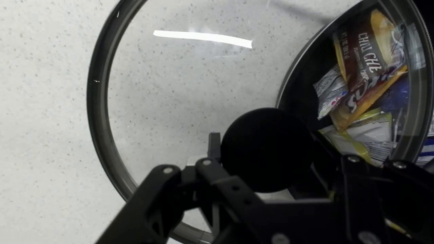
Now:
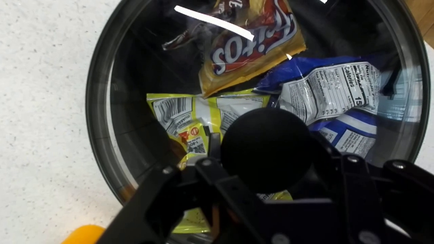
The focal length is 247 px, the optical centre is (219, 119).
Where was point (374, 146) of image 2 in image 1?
out of view
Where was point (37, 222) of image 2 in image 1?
out of view
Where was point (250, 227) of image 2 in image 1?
on the gripper
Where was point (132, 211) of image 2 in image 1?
on the gripper
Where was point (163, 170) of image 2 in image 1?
on the gripper
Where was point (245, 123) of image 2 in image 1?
moved
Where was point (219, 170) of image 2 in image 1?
on the gripper
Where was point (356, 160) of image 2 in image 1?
on the gripper
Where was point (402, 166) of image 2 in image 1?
on the gripper
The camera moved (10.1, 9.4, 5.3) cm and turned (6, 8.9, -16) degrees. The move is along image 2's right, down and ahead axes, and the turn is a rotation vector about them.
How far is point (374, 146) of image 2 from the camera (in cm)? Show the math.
Same point in image 1: out of view, so can't triangulate
Depth ≈ 24.1 cm
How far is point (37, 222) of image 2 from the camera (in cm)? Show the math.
Same point in image 1: out of view, so can't triangulate
Depth ≈ 29.9 cm
